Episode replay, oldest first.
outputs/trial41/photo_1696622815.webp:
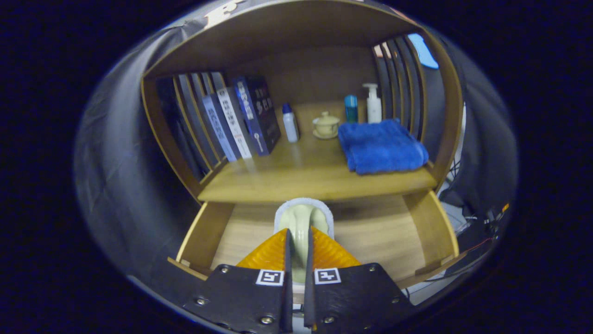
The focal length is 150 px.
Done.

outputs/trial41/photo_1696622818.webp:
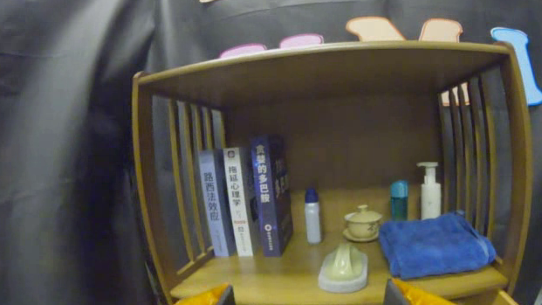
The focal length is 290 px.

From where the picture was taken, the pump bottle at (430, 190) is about 525 mm away.
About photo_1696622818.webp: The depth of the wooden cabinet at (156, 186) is 416 mm.
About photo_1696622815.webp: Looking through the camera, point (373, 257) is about 228 mm away.
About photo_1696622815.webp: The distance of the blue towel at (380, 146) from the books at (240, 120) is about 350 mm.
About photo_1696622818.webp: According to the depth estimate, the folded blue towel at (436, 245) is 360 mm from the camera.
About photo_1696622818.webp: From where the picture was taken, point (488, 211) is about 355 mm away.
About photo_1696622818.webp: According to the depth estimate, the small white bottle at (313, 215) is 578 mm from the camera.
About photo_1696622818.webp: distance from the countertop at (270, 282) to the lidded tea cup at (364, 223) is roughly 241 mm
